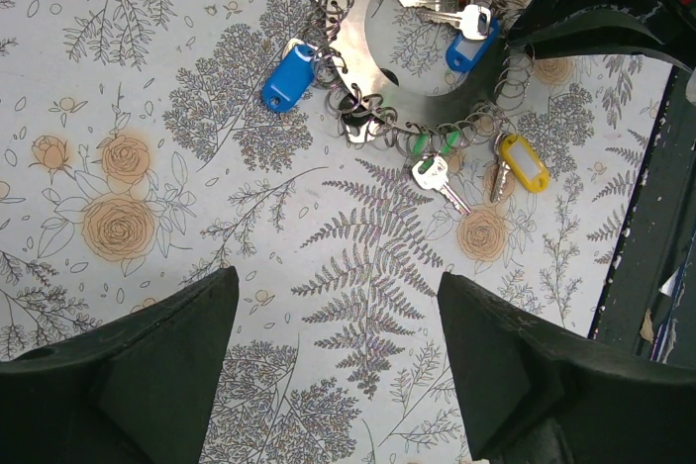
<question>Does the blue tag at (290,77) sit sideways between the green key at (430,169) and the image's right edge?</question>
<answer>no</answer>
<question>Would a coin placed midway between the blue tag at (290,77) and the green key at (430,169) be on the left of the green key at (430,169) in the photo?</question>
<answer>yes</answer>
